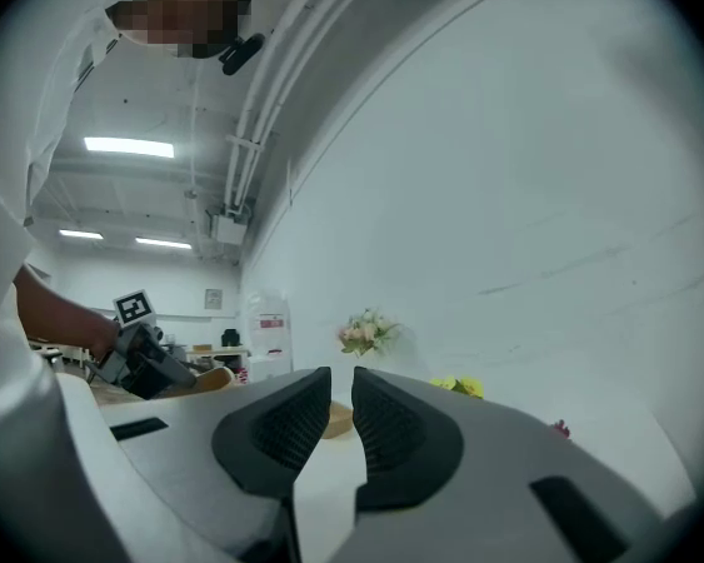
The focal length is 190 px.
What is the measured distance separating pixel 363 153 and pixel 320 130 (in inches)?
36.60

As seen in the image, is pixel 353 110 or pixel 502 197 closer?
pixel 502 197

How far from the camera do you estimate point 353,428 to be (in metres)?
0.43

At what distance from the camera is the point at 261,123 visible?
1.29 meters

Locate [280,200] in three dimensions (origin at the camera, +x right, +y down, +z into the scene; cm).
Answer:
(-79.9, -90.5, 192.0)

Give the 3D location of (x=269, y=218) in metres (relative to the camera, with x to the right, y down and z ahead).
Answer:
(-1.111, -0.849, 2.319)

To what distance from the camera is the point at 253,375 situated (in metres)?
1.10

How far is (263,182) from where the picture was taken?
2693 millimetres

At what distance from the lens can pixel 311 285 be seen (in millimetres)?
1105

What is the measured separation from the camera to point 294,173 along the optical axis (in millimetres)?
1672

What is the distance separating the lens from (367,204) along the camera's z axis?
2.505 ft

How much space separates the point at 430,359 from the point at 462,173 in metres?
0.53

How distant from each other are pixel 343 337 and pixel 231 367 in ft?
15.72

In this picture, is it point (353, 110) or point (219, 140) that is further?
point (219, 140)

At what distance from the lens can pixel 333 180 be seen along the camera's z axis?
1.01 metres

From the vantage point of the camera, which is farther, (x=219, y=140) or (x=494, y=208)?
(x=219, y=140)

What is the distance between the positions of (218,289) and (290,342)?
4389 millimetres

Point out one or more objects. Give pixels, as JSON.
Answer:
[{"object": "held container", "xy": [203, 379]}]
